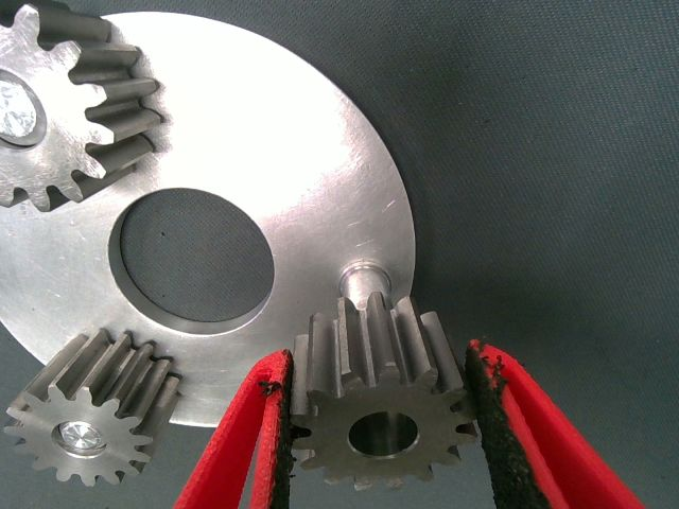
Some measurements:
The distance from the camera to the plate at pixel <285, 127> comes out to 10.7cm.
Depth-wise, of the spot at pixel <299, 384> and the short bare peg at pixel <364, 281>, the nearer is the spot at pixel <299, 384>.
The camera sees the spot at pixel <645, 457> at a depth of 18.0cm.
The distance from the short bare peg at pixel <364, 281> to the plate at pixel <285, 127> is 4.9cm.
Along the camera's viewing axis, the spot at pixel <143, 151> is 10.1cm out.
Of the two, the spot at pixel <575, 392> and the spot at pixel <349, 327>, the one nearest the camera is the spot at pixel <349, 327>.
